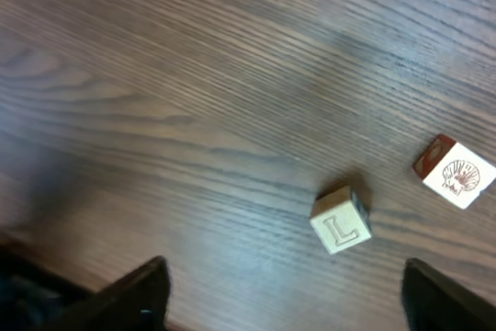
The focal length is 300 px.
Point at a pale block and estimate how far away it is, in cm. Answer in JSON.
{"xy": [339, 214], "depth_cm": 18.8}
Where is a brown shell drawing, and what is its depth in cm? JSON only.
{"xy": [459, 173], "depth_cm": 16.9}
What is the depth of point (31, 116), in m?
0.250
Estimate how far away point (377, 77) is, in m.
0.192
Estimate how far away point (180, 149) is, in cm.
23.2
